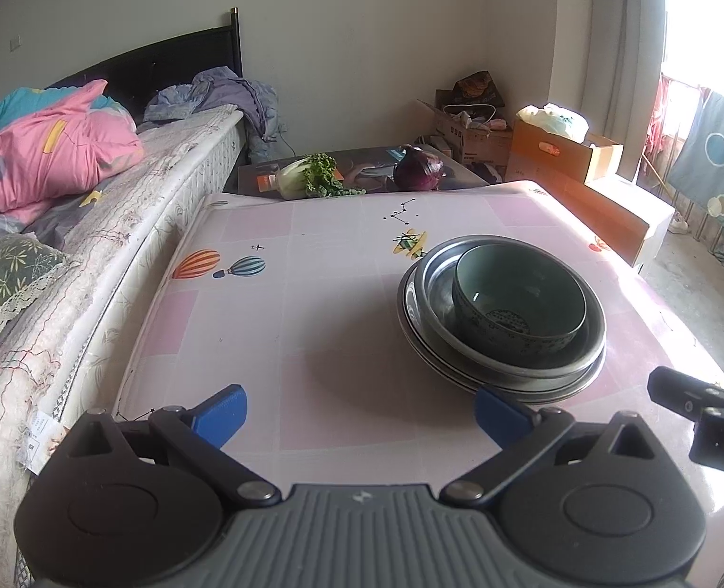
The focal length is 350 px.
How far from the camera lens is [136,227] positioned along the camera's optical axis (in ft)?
1.51

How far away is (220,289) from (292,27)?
1675 mm

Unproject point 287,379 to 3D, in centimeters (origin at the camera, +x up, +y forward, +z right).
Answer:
(-7.0, 28.1, -6.2)

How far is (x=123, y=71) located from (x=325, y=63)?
3.561ft

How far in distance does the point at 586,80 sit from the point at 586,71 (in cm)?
4.6

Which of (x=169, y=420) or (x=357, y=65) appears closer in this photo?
(x=169, y=420)

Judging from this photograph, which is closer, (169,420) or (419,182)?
(169,420)

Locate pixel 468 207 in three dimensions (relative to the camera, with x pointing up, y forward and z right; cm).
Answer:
(13.6, 52.3, 16.6)

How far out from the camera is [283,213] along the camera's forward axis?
1.671 feet

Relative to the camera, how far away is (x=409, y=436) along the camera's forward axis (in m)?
0.24

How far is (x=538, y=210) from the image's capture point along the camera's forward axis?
1.750ft

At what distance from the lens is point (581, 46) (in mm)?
1046

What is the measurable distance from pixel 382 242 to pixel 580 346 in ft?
0.89

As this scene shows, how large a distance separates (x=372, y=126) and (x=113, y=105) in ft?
4.31

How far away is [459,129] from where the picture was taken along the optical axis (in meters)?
1.56

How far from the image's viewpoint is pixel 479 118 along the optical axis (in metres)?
1.52

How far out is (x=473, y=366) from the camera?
23.4 cm

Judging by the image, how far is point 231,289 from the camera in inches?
14.69

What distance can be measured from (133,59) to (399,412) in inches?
79.53

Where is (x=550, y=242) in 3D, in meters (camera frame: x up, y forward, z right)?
(0.075, 0.451, 0.269)

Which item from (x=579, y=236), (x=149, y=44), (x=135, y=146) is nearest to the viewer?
(x=579, y=236)

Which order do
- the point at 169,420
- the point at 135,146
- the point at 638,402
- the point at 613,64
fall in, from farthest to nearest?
the point at 613,64, the point at 135,146, the point at 638,402, the point at 169,420

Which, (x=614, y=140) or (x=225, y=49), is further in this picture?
(x=225, y=49)
